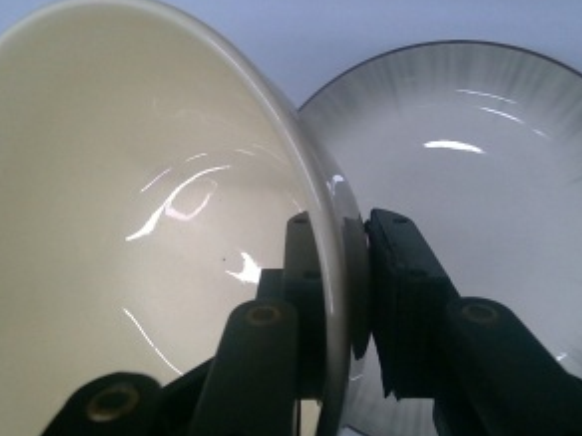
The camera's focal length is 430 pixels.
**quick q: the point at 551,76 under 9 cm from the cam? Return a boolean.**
false

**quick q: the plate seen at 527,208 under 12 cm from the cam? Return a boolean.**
false

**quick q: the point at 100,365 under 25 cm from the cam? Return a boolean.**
true

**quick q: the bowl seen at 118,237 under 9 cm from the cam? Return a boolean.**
false

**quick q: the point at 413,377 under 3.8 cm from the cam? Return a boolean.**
false

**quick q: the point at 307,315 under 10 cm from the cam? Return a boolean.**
true

